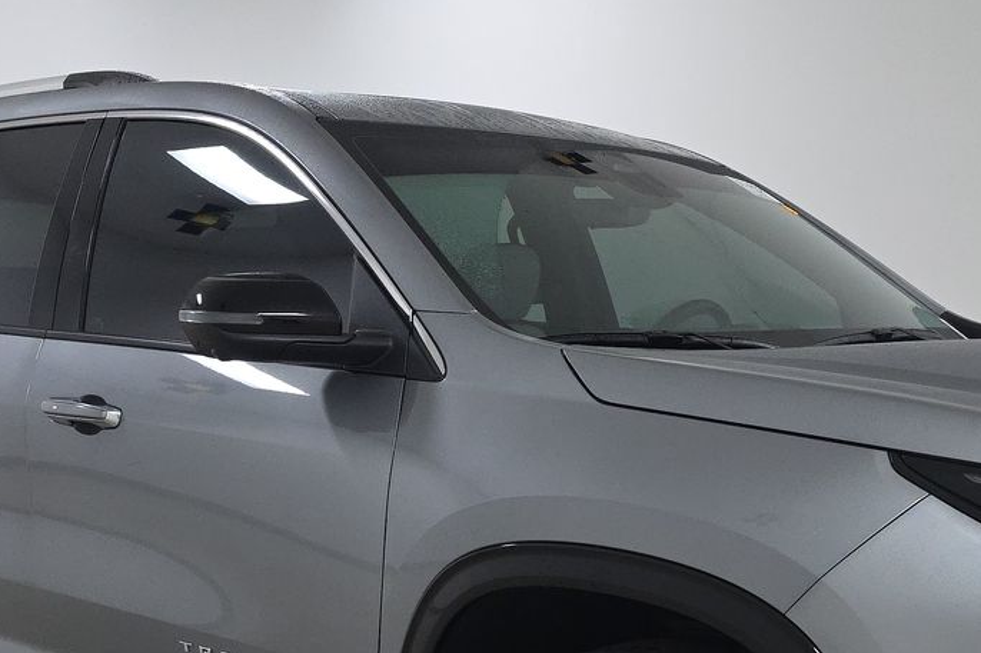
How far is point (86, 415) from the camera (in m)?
2.98
